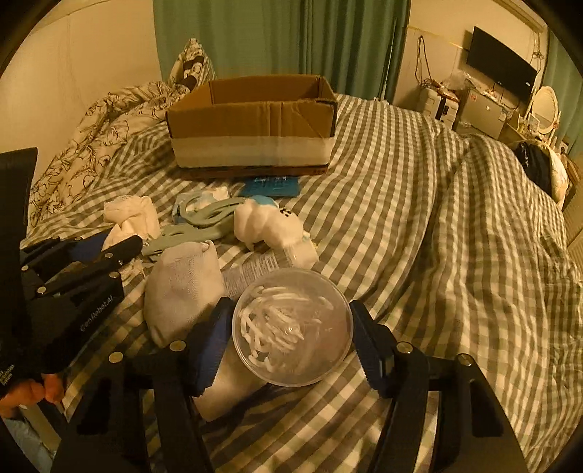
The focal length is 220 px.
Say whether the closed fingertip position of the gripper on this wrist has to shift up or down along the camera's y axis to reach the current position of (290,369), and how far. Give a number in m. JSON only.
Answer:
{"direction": "down", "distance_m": 0.023}

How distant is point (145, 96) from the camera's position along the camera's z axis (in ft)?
1.371

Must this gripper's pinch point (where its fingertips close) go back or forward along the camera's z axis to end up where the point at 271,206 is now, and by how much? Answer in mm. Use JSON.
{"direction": "forward", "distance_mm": 72}

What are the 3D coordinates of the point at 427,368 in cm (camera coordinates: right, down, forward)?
(4.7, 4.3, 5.9)

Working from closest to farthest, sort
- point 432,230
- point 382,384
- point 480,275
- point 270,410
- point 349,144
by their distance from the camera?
point 382,384, point 270,410, point 480,275, point 432,230, point 349,144

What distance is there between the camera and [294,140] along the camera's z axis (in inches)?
10.13

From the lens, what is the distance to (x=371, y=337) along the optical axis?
81 mm

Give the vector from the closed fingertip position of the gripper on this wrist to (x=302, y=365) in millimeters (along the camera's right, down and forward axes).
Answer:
(4, 21, -33)

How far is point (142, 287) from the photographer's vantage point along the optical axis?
0.162 meters

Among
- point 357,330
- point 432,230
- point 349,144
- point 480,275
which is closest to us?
point 357,330

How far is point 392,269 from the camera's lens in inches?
8.13

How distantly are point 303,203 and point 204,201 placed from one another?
120mm

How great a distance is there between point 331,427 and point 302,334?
7.8 centimetres

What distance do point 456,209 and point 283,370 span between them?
28.9 centimetres

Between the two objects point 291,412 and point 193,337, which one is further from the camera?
point 291,412

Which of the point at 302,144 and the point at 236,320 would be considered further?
the point at 302,144

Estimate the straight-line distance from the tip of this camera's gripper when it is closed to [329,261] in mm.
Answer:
89

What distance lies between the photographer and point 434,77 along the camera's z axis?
124.1cm

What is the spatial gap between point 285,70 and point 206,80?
137.8 cm

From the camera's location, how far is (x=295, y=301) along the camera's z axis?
108 millimetres

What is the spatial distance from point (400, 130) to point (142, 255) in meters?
0.500

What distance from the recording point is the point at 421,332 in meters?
0.153

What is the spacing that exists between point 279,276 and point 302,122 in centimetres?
20.4

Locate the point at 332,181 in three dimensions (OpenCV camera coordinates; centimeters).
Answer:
(5.3, -8.2, 28.2)

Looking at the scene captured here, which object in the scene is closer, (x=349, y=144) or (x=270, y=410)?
(x=270, y=410)

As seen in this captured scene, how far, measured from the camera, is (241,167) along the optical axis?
0.295 meters

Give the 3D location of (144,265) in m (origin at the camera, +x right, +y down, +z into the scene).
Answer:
(-0.136, 0.019, 0.176)
